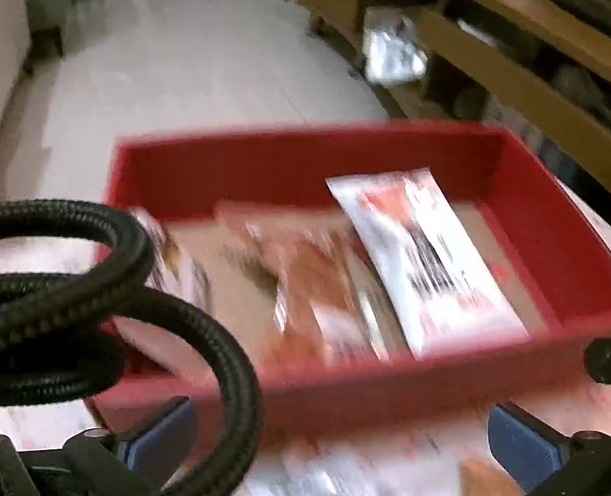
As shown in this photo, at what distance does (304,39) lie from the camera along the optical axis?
1494 mm

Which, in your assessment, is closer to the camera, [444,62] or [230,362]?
[230,362]

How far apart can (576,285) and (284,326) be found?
0.190 meters

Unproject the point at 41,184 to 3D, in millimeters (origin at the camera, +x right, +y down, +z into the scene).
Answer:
(-521, -134, 850)

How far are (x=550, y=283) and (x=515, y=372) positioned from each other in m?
0.121

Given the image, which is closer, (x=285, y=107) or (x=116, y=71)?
(x=285, y=107)

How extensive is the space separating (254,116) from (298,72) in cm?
29.1

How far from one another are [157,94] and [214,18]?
687 millimetres

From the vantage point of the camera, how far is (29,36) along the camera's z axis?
116.0 centimetres

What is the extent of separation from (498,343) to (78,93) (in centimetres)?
126.7

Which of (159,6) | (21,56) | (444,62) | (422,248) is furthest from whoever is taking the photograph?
(159,6)

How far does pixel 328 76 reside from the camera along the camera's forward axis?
1259 mm

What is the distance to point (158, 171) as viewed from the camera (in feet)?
1.002

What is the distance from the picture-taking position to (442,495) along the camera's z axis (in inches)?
8.20

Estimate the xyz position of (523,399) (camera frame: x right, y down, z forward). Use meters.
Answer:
(0.122, 0.084, 0.244)

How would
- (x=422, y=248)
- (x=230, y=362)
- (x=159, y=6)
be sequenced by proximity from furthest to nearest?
(x=159, y=6), (x=422, y=248), (x=230, y=362)

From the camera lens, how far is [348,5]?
115.5cm

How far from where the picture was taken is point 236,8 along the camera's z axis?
176.5 cm

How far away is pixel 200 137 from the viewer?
0.981ft

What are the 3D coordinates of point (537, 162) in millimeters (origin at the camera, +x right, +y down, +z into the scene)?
(162, -63, 312)

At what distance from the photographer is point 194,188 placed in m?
0.321

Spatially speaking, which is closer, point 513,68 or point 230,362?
point 230,362

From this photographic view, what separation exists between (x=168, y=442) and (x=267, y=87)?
3.833 ft
